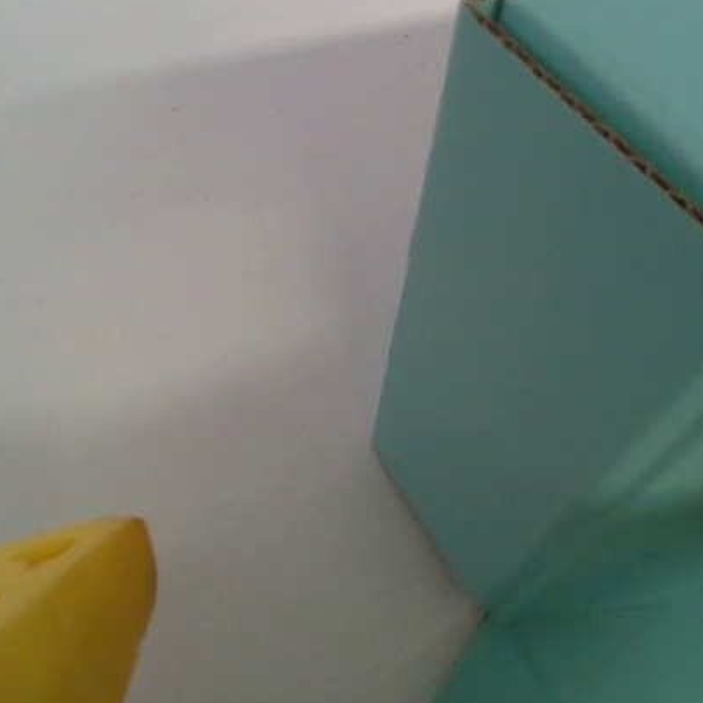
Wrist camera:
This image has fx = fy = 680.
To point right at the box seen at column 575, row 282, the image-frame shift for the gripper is up.
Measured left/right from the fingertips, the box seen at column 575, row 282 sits 13 millimeters to the right.
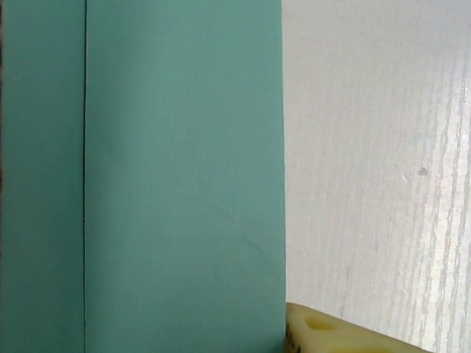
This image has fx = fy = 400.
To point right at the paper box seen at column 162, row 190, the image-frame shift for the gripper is up.
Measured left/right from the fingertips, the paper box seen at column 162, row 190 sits 5 millimeters to the left.
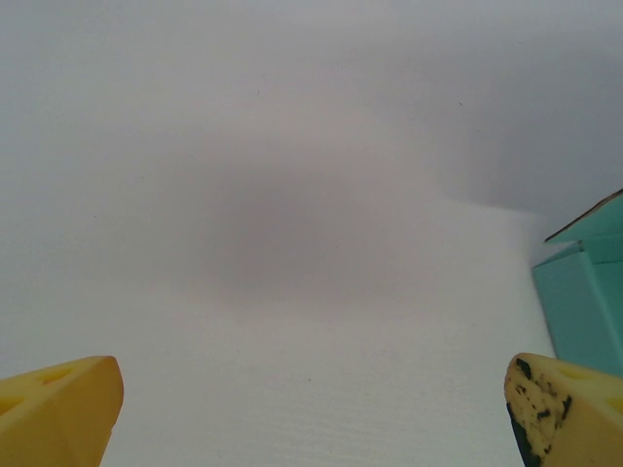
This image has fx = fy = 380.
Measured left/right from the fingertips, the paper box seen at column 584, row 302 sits 143 millimeters to the right.
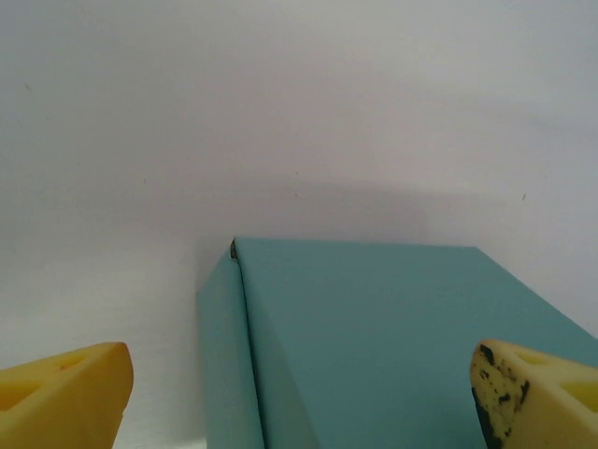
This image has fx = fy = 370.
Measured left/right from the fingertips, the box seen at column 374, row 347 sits 21 millimeters to the right.
